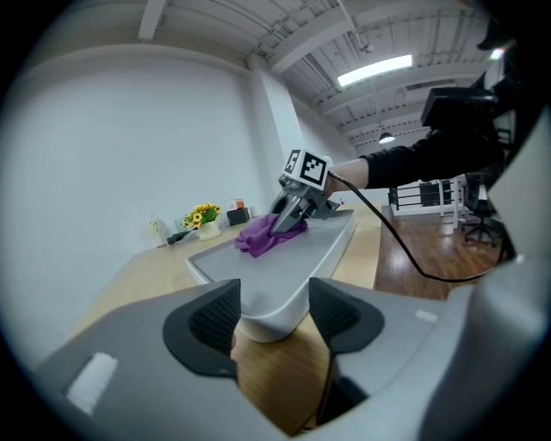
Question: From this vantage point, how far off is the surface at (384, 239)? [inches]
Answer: Around 69 inches.

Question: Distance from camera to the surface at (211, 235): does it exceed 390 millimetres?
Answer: Yes.

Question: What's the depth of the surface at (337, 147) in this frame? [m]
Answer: Around 3.40 metres.

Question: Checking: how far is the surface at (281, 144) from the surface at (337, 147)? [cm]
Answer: Around 314 centimetres.

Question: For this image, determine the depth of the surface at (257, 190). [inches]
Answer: Around 51 inches.

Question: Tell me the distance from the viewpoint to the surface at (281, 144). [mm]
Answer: Around 1212 millimetres.

